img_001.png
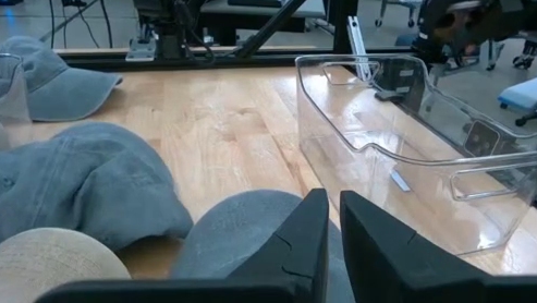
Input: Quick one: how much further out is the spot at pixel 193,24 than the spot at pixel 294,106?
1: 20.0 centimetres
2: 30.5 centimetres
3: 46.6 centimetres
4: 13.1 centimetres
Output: 4
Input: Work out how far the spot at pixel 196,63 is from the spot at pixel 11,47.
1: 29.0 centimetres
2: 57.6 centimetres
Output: 1
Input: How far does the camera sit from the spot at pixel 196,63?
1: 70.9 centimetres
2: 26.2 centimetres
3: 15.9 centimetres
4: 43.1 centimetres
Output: 1
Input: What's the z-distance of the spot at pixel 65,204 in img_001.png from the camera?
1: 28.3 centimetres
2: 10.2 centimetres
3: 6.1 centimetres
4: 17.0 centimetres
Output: 1
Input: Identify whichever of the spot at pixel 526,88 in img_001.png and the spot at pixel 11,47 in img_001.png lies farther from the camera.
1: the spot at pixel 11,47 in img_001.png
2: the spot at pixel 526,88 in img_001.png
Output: 2
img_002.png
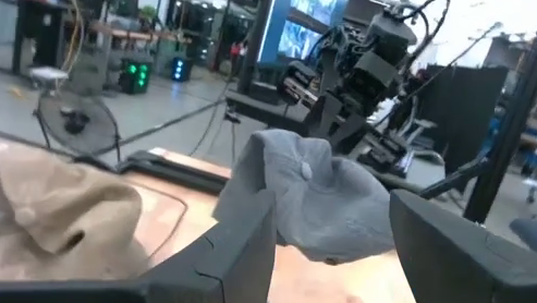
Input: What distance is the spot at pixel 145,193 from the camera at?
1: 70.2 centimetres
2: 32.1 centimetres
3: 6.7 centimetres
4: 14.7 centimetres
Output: 1
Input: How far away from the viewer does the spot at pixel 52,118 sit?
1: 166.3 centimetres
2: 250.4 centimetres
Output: 2
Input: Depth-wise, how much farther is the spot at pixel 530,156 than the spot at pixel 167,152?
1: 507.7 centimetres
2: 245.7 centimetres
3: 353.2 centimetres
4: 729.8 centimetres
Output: 3
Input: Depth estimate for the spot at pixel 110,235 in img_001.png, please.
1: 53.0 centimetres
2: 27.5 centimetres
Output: 2
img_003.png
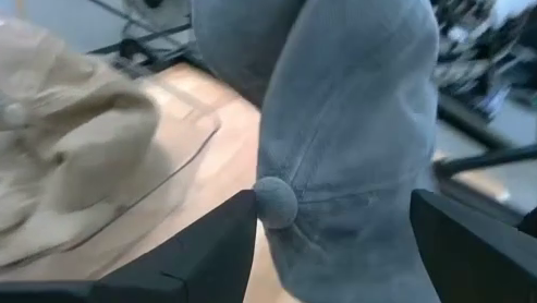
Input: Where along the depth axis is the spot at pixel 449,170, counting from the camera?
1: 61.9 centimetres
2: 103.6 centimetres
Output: 1
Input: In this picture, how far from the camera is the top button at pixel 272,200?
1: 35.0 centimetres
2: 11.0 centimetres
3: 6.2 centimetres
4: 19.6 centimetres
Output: 2
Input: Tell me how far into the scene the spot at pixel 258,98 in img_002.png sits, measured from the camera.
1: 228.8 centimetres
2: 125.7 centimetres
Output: 2
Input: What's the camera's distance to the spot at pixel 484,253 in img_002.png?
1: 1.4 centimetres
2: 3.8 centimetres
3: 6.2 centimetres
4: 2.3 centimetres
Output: 3
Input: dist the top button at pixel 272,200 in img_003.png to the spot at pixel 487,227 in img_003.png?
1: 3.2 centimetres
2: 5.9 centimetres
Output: 2
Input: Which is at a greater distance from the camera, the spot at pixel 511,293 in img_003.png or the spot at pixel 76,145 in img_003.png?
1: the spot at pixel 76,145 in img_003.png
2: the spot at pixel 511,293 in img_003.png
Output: 1
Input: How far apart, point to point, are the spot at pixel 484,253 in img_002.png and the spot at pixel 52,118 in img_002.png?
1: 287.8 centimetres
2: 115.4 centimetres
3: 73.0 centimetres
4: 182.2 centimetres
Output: 1
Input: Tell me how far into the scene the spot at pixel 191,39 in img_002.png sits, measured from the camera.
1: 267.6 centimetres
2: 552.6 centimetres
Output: 2
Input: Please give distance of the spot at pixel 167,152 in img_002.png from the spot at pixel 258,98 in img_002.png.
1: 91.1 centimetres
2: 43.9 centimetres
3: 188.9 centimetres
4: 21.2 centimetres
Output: 2
